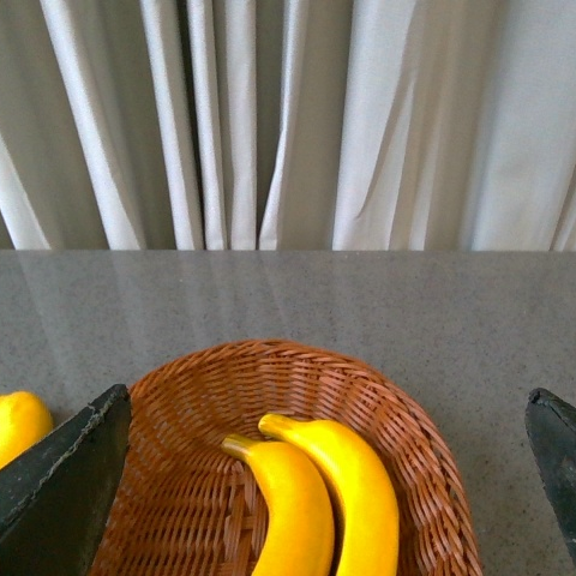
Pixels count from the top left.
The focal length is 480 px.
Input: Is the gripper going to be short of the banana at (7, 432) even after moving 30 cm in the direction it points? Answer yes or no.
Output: No.
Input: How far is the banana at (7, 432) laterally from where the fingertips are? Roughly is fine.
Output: About 22 cm left, I think.
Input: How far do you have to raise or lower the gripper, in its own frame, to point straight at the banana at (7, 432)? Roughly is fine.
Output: Jog 20 cm down.
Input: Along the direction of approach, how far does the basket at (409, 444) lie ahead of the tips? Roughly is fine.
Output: Roughly 15 cm.
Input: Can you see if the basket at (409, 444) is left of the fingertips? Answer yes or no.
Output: No.
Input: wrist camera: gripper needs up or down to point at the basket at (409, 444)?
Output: That's a move down.
